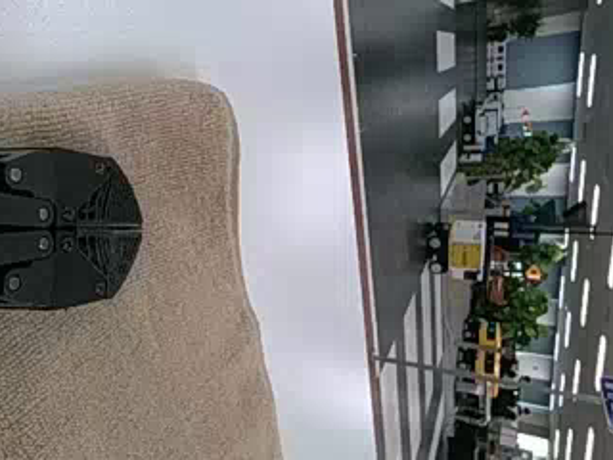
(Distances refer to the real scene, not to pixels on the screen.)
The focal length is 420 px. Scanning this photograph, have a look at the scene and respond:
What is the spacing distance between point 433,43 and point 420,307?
11.630 feet

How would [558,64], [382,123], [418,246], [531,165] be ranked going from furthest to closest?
[558,64], [531,165], [418,246], [382,123]

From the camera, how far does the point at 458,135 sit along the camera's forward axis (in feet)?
26.741

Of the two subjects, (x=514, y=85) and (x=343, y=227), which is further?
(x=514, y=85)

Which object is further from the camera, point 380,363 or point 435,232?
point 435,232

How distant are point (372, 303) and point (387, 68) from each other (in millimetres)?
2083

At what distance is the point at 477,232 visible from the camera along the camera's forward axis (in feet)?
17.741

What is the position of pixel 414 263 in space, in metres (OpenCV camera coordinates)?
(1.268, 0.396, 4.993)

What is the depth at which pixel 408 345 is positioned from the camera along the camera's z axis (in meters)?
4.784

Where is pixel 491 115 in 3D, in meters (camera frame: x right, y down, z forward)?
(3.794, -2.354, 8.762)

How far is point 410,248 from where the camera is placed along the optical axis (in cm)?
477.2

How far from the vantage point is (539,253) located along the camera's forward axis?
12.293 meters

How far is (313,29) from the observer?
0.399 m

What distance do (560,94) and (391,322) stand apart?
12.286 metres

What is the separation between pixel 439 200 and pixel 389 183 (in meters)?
2.821

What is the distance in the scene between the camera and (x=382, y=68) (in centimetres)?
357.9

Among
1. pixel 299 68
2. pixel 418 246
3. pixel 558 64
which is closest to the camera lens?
pixel 299 68

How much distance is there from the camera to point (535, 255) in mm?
12304

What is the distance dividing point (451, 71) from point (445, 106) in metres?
0.837

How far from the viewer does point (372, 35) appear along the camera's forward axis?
3.302m

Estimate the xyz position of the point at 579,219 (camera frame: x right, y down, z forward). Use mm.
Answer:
(3691, -144, 5831)

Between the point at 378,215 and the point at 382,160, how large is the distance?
48.3cm

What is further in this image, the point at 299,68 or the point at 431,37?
the point at 431,37
